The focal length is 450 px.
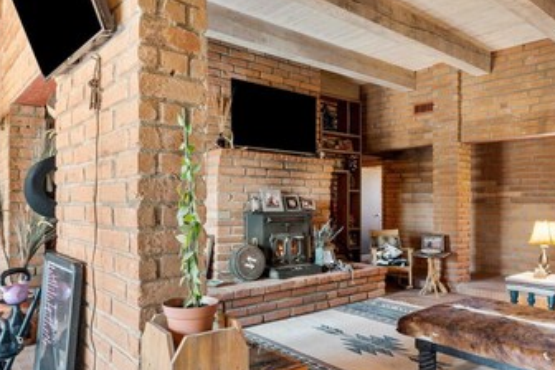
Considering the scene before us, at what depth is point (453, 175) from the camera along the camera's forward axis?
5984mm

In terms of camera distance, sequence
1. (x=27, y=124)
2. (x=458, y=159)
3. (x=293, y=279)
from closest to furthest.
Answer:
1. (x=27, y=124)
2. (x=293, y=279)
3. (x=458, y=159)

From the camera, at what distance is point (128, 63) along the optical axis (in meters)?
1.69

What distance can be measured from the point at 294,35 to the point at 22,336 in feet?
12.9

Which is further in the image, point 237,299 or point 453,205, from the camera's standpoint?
point 453,205

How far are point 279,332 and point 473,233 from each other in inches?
176

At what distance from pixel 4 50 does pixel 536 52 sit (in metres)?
5.67

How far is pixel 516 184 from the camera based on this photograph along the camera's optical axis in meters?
6.88

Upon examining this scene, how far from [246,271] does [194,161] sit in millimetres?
3300

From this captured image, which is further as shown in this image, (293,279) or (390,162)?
(390,162)

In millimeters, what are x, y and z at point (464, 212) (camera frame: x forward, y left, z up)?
(6017, -2505, -366)

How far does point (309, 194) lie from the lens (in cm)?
594

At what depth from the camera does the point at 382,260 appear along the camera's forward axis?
20.5ft

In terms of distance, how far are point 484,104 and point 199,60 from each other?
4.99 metres

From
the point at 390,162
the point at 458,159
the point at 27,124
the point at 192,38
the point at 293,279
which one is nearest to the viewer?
the point at 192,38

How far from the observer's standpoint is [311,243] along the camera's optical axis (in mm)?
5546

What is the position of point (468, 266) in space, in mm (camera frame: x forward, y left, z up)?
(6143, -2604, -1118)

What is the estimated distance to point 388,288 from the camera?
20.7ft

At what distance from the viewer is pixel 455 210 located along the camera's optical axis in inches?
234

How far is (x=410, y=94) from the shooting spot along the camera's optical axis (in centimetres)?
662

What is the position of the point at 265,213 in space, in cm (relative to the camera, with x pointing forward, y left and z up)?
(509, 14, -33)

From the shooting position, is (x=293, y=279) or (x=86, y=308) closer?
(x=86, y=308)

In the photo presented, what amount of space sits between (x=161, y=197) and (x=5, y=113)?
311cm
